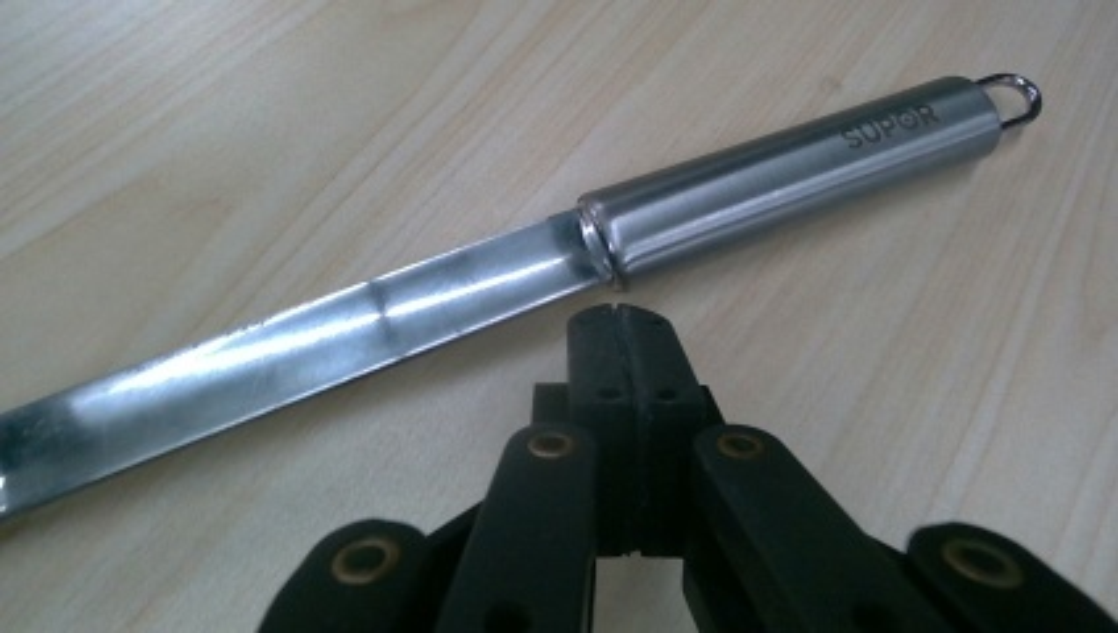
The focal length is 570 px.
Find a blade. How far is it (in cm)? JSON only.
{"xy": [106, 425], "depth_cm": 10.2}
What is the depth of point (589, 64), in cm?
14.4
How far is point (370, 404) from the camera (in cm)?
11.3
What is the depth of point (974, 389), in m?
0.122
